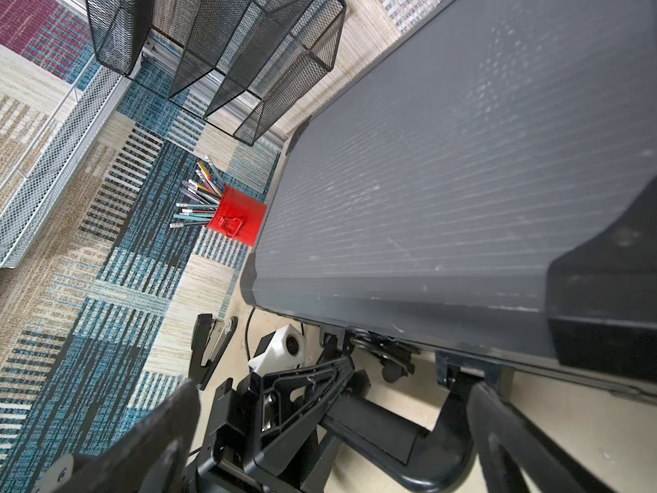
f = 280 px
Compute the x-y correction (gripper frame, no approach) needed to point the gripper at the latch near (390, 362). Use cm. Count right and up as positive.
4.0, -8.0
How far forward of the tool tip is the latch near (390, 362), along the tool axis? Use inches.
3.5
